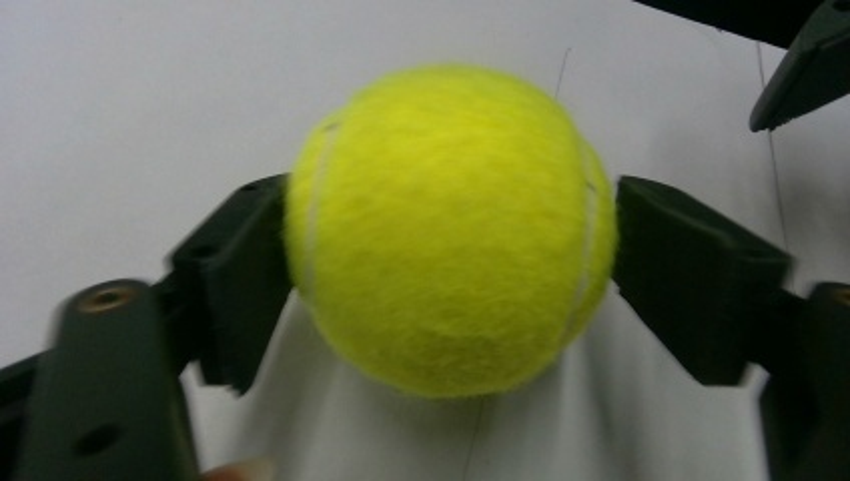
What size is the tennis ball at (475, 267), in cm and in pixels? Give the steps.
Real size: about 5.5 cm
Endpoints: (354, 96), (545, 366)
Size in pixels = sqrt((545 - 354)^2 + (366 - 96)^2) = 331 px
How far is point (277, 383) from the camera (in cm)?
10.3
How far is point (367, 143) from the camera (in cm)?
6.5
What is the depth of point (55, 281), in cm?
10.6
